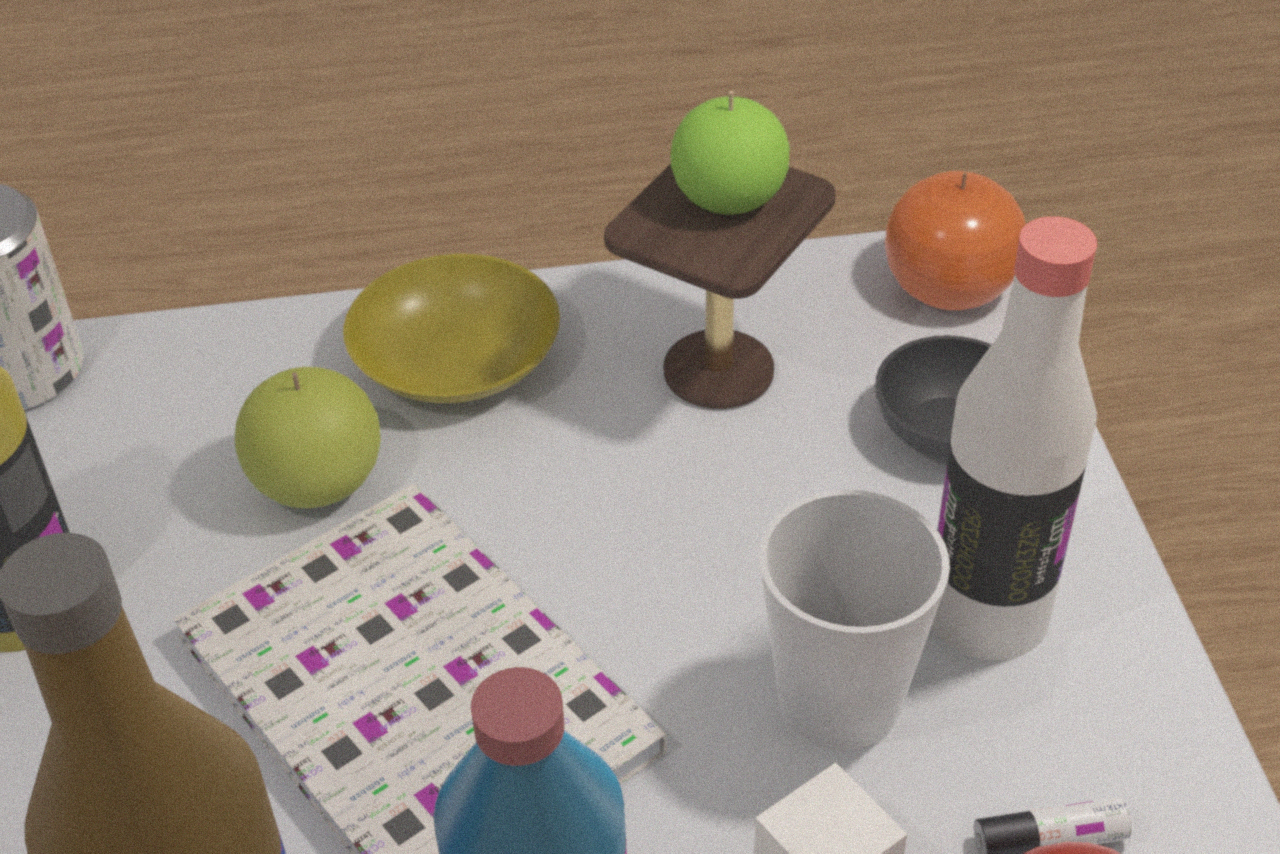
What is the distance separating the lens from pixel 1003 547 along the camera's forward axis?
2.529ft

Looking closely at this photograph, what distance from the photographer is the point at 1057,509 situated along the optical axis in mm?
758

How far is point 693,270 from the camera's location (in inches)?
33.85

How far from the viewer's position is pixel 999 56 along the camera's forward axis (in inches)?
93.05

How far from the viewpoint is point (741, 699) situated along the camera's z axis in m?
0.813

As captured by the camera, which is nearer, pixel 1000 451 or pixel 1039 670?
pixel 1000 451

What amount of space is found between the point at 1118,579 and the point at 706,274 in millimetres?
255

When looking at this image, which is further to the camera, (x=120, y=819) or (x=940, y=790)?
(x=940, y=790)

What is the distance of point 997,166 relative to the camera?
2184 mm

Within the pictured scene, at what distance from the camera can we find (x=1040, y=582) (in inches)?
31.17

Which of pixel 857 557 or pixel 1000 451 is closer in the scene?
pixel 1000 451

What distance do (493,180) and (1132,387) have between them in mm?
826

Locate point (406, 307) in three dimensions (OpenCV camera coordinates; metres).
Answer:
(-0.136, -0.069, 1.004)

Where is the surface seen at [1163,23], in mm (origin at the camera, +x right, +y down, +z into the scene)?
(731, -564, 2415)

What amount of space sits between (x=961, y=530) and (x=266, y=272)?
4.693 feet

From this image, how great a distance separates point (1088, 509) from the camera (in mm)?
895

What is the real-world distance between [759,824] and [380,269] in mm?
1437
